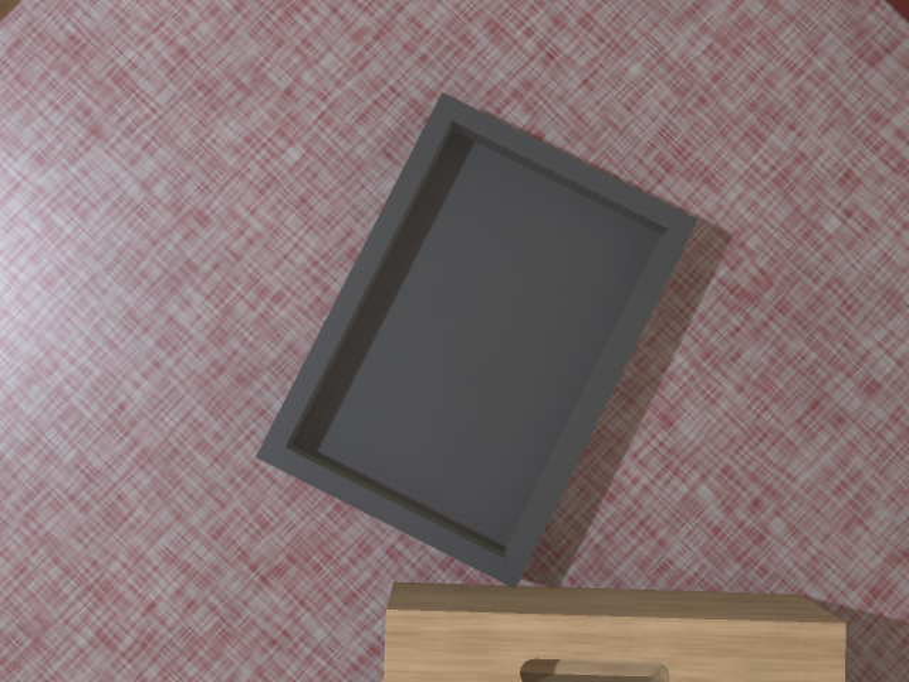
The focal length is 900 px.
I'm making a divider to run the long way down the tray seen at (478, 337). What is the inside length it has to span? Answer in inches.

4.6 in.

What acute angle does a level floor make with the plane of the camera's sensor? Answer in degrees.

2 deg.

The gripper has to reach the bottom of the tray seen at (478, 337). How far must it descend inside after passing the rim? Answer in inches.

0.4 in.

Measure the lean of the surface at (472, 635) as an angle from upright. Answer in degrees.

90 deg.

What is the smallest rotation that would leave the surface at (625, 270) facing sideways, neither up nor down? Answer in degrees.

90 deg.

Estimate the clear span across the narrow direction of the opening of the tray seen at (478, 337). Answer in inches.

3.1 in.

